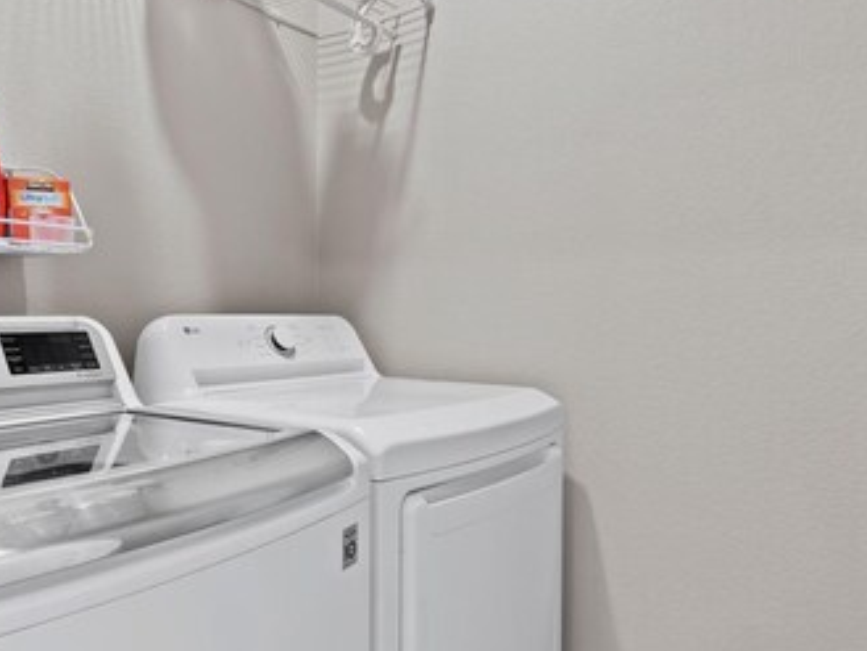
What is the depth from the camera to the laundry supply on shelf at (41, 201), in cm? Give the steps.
Edges: (40, 171), (40, 241)
Actual size across the view ≈ 12.6 cm
Apparent size = 241 - 171 = 70 px
Focal length ≈ 770 px
Distance from the camera = focal length × actual size / apparent size = 770 × 12.6 / 70 = 138.6 cm
